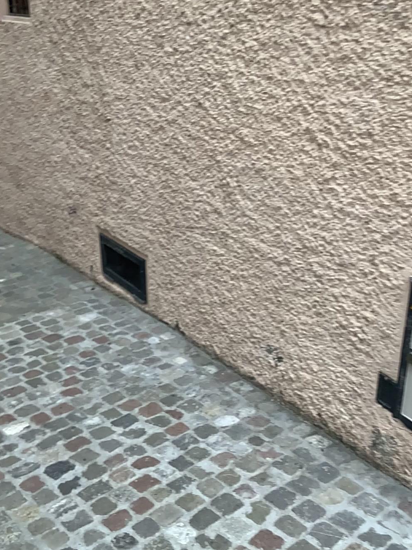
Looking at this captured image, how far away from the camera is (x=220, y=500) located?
7.59ft

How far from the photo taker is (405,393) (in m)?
2.25

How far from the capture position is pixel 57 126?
165 inches

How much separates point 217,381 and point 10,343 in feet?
3.97

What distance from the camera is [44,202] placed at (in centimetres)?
458

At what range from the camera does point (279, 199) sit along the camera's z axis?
2669mm

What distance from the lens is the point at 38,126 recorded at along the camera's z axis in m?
4.37

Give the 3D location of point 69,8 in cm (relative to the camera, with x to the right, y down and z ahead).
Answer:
(-75, -147, 374)

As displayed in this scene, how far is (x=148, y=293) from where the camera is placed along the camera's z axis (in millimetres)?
3729

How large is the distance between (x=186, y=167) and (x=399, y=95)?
135cm

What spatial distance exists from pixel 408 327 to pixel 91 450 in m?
1.31

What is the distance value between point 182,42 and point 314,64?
0.90 m

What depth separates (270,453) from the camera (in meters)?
2.58

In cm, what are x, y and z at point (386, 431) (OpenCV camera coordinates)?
(65, 57, 239)

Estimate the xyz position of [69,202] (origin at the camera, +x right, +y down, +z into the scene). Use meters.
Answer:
(-0.87, -0.46, 4.32)

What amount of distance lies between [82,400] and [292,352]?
973mm

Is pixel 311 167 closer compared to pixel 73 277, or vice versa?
pixel 311 167

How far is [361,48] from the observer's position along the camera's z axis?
6.98 feet

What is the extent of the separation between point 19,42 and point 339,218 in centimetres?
290
